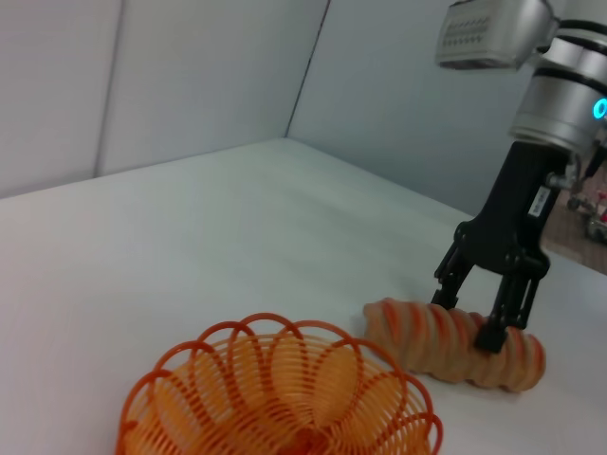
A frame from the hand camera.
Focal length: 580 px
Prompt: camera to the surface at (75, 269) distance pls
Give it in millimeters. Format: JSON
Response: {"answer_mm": 401}

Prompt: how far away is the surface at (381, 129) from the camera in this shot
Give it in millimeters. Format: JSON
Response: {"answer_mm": 844}

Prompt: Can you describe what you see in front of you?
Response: A black gripper on a silver robot arm is at a light-brown, bread-like loaf with reddish stripes on a white table. An orange woven basket with a looped rim sits in the foreground. Pale panels stand behind the table.

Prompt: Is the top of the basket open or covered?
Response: The top of the basket is open.

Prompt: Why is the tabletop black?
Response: It isn't black; it's white.

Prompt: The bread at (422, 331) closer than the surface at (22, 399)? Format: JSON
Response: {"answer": false}

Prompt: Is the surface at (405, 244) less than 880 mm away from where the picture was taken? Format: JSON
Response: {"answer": true}

